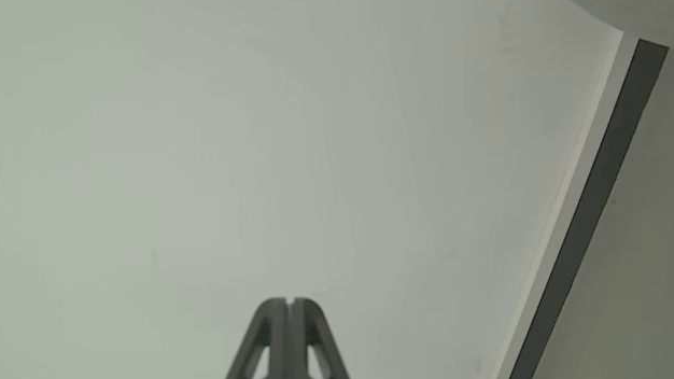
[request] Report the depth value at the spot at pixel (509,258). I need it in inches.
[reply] Approx. 30.4 inches
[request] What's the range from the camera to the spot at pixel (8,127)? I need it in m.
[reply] Approx. 0.606 meters
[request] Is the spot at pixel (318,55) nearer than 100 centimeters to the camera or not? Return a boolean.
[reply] True
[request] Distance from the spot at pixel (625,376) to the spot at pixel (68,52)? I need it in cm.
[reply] Approx. 78.2 centimeters
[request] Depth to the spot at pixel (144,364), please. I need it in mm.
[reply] Approx. 752 millimeters
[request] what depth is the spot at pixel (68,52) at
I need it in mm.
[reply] Approx. 589 millimeters
